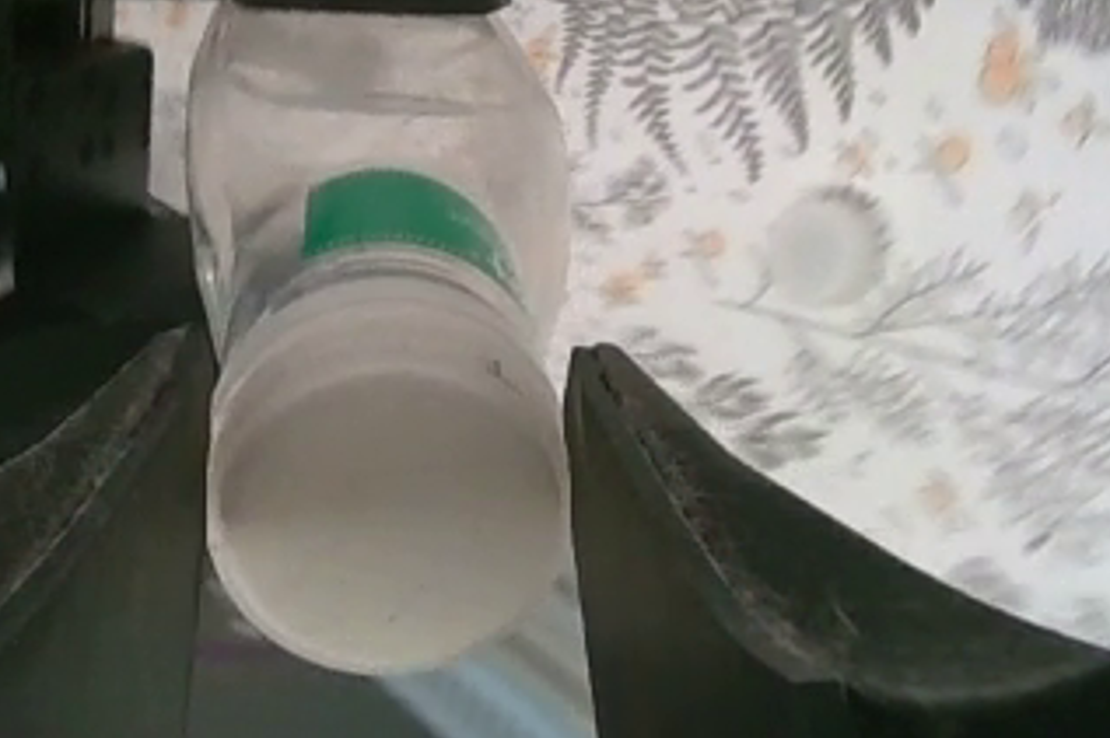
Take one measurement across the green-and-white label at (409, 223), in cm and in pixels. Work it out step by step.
True size ≈ 2.6 cm
Edges: (306, 205), (499, 240)
Size in the image = √((499 − 306)² + (240 − 205)²) = 196 px
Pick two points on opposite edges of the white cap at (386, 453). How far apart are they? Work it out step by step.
True size ≈ 4.1 cm
Edges: (386, 278), (386, 673)
Size in the image = 673 − 278 = 395 px
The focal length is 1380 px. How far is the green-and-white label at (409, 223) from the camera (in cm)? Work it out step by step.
Depth = focal length × true size ÷ size in the image = 1380 × 2.6 ÷ 196 = 18.3 cm
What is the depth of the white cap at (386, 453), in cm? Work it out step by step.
Depth = focal length × true size ÷ size in the image = 1380 × 4.1 ÷ 395 = 14.3 cm
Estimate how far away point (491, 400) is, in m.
0.13
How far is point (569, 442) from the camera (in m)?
0.13
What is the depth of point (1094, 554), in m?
0.35
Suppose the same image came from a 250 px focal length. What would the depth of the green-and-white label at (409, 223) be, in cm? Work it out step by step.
Depth = focal length × true size ÷ size in the image = 250 × 2.6 ÷ 196 = 3.3 cm
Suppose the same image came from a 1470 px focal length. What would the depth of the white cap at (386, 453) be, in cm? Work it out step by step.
Depth = focal length × true size ÷ size in the image = 1470 × 4.1 ÷ 395 = 15.3 cm
